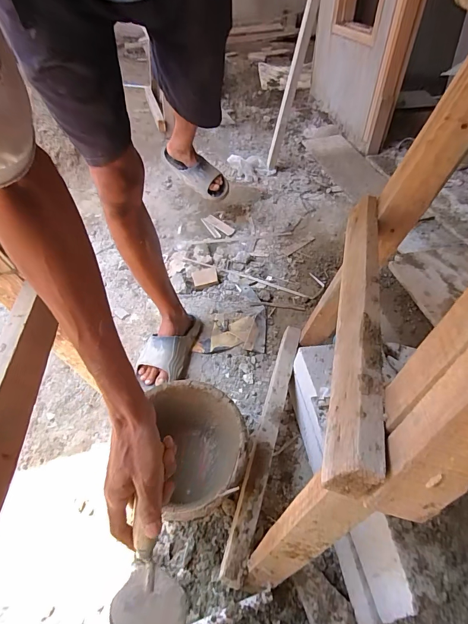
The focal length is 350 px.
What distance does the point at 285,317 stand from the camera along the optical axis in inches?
44.16

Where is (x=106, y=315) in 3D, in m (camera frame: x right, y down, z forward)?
(-0.148, 0.004, 0.402)

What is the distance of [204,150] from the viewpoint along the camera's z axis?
1983 millimetres

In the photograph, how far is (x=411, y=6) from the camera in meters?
1.46

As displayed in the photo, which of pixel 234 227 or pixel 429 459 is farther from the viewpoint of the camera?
pixel 234 227

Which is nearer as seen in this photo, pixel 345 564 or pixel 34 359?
pixel 34 359

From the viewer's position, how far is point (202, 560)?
0.66 metres

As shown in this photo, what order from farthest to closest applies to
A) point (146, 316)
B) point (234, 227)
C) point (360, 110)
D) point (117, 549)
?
point (360, 110)
point (234, 227)
point (146, 316)
point (117, 549)

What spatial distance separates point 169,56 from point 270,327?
72.1 cm

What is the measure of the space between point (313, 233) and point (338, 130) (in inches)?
39.38

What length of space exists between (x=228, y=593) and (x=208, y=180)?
1.22m

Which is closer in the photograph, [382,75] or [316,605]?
[316,605]

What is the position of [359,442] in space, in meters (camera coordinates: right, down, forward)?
(0.099, 0.103, 0.274)

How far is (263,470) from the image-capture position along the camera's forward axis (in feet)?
2.28

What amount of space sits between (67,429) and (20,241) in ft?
2.09

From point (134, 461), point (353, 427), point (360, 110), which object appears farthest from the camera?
point (360, 110)

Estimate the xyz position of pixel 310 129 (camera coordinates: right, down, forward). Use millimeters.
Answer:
(462, -1094, 2075)

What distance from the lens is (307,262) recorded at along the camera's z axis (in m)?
1.30

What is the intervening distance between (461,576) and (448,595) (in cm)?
3.6

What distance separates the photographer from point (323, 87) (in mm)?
2193

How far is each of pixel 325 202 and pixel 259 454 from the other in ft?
4.15

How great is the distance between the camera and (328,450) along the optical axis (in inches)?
12.05

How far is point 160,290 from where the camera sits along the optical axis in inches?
34.47
